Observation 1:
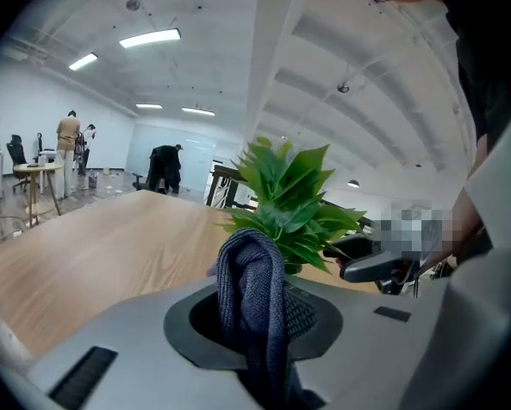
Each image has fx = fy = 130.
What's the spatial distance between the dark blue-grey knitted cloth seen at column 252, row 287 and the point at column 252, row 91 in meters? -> About 2.05 meters.
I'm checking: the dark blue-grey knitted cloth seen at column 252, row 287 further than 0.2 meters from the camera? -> No.
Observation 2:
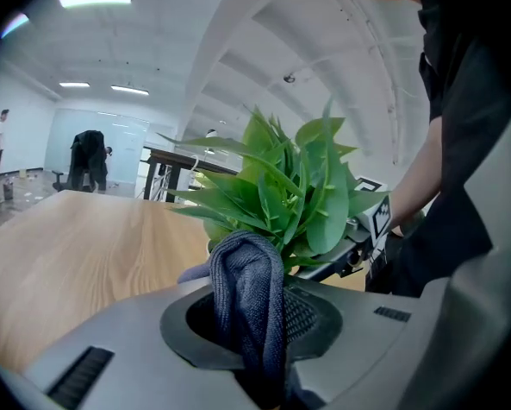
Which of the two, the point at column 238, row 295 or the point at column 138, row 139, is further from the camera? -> The point at column 138, row 139.
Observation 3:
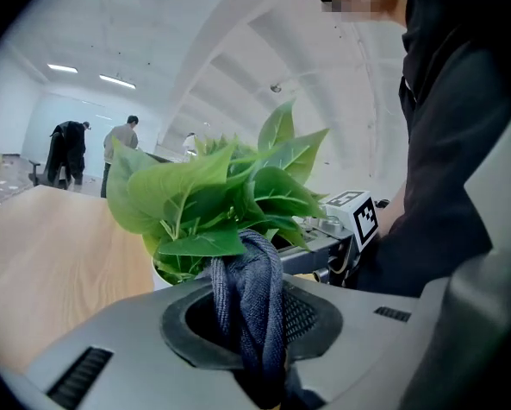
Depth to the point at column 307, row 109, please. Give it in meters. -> About 2.85 meters.
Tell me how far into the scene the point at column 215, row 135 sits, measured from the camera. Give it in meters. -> About 5.23 meters.
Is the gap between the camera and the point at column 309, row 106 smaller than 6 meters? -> Yes.
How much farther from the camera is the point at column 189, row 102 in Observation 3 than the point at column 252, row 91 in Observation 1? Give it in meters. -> 1.98 meters.
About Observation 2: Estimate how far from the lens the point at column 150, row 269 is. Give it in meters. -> About 0.18 meters.
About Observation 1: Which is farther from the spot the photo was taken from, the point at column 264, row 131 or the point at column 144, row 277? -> The point at column 264, row 131.
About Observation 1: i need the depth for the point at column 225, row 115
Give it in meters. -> About 4.08 meters.
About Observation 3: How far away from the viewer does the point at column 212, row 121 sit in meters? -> About 4.30 meters.
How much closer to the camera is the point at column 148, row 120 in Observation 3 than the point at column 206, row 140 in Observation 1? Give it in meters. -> 1.46 meters.
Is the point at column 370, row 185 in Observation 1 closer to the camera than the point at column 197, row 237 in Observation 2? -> No.
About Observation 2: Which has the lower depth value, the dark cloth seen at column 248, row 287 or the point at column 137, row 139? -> The dark cloth seen at column 248, row 287.
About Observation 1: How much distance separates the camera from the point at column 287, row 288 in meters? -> About 0.09 meters.
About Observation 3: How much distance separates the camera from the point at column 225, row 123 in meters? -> About 4.36 meters.
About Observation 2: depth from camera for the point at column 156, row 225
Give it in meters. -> About 0.33 meters.
